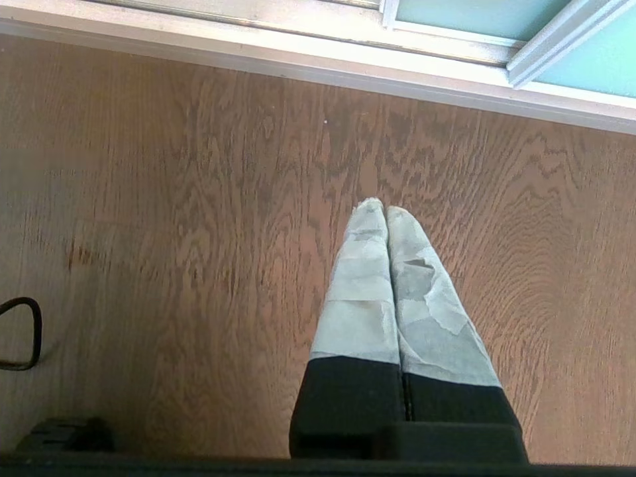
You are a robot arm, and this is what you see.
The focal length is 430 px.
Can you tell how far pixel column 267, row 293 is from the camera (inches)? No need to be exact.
about 23 in

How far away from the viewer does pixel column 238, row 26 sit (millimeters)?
about 493 mm

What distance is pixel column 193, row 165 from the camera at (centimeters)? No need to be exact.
about 58 cm

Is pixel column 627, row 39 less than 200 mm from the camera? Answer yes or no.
no

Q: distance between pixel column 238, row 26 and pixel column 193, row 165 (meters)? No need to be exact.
about 0.19 m

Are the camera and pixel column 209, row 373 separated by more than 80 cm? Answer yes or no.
no

